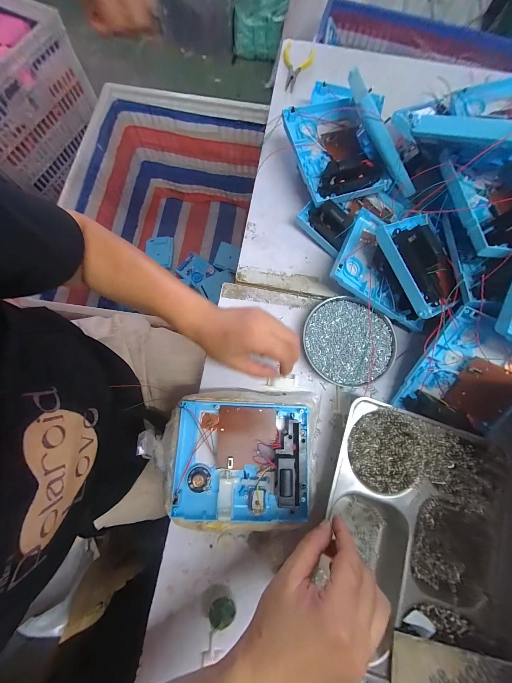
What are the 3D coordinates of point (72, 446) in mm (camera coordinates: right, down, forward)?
(-165, 94, 210)

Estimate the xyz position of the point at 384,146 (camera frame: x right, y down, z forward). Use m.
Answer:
(0.183, -0.278, 0.333)

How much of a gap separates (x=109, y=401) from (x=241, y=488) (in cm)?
21.0

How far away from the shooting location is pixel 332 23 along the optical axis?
3.066ft

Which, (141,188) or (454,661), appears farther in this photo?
(141,188)

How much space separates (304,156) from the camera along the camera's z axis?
37.4 cm

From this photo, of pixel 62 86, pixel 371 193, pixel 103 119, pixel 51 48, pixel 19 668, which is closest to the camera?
pixel 371 193

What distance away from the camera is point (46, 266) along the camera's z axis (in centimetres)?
23.4

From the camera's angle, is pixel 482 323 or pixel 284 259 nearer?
pixel 482 323

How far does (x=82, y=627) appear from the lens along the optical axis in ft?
1.562

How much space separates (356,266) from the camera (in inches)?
13.71

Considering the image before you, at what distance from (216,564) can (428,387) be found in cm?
36.9

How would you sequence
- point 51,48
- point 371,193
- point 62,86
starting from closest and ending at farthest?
point 371,193, point 51,48, point 62,86

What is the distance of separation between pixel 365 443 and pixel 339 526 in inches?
4.18

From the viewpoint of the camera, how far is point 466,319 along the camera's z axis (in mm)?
297

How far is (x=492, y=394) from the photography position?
0.309 m

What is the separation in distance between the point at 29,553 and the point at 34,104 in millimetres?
1558

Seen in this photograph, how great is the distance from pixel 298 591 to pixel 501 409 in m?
0.335

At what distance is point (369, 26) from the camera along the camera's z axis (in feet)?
3.201

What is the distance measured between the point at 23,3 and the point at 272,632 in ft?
6.451

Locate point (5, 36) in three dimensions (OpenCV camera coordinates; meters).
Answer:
(-1.120, -1.366, 1.043)

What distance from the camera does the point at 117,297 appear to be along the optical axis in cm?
30.3
